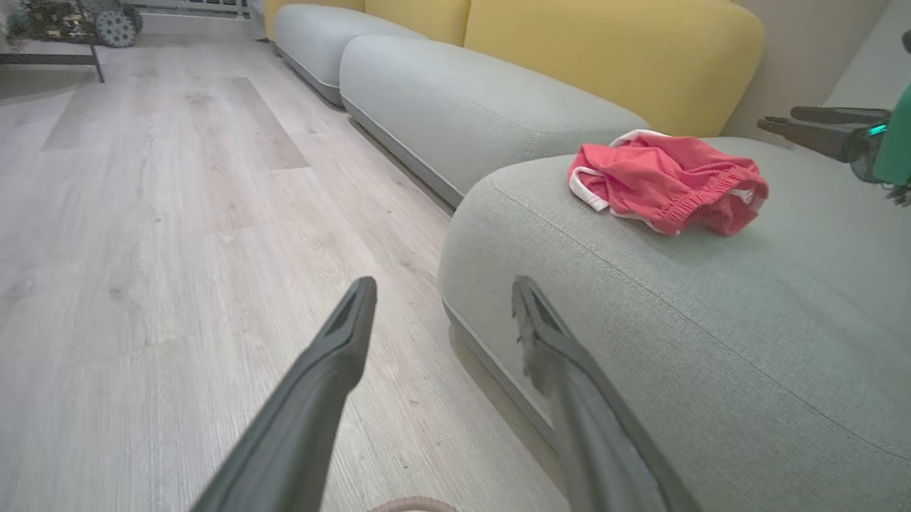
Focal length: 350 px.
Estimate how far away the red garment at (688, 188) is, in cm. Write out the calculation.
Physical size ≈ 21.0 cm
Opposite edges: (580, 151), (757, 212)
Size in the image = sqrt((757 - 580)^2 + (212 - 151)^2) = 187 px
Distance from the camera = focal length * physical size / size in the image = 350 * 21.0 / 187 = 39.3 cm
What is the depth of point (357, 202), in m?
1.06
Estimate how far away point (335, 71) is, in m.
1.60
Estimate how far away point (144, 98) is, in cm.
147.8
